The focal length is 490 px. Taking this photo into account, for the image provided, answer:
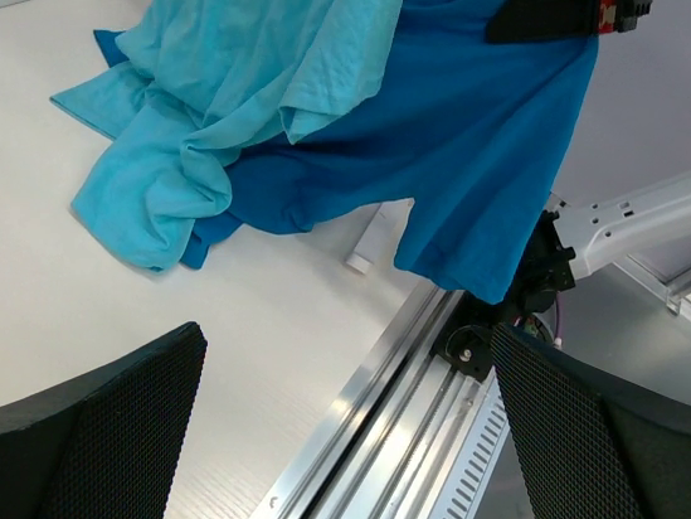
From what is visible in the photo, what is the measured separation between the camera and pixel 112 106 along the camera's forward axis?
1.930 ft

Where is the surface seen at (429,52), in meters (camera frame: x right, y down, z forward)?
(0.067, -0.163, 0.390)

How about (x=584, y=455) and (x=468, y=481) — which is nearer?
(x=584, y=455)

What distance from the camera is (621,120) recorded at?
681mm

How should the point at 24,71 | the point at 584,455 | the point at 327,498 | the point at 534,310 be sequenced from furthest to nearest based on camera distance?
the point at 24,71, the point at 534,310, the point at 327,498, the point at 584,455

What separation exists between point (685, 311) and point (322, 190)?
0.623 metres

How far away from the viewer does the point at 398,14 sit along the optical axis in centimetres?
37.7

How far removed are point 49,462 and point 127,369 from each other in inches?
1.20

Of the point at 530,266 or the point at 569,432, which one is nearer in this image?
the point at 569,432

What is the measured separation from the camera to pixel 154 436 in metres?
0.115

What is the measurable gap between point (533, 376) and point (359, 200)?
1.307ft

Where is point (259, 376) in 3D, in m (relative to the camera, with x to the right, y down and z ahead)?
(-0.082, 0.112, 0.471)

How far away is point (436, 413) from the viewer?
0.508 meters

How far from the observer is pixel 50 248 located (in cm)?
47.3

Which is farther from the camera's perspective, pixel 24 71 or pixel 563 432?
pixel 24 71

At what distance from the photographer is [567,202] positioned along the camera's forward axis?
2.616ft

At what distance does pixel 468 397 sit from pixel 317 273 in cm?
21.6

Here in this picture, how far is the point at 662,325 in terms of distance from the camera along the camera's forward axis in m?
0.715

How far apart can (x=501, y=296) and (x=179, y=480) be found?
31.6 centimetres

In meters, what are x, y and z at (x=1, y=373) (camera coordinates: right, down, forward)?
(-0.282, 0.093, 0.400)

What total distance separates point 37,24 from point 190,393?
2.261 feet

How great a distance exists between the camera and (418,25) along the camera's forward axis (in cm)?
38.8

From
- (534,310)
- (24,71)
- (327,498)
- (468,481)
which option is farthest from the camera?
(24,71)
